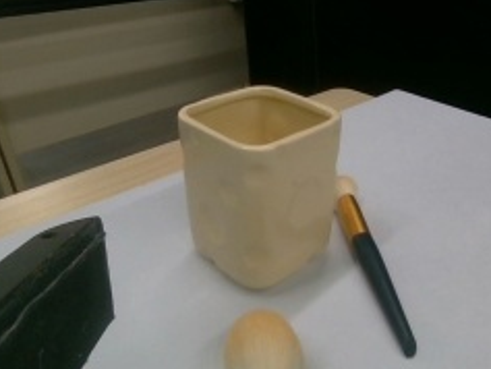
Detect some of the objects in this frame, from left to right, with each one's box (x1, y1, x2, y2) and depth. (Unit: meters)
- beige ceramic cup: [178, 87, 342, 288], 0.241 m
- makeup brush: [336, 176, 416, 359], 0.349 m

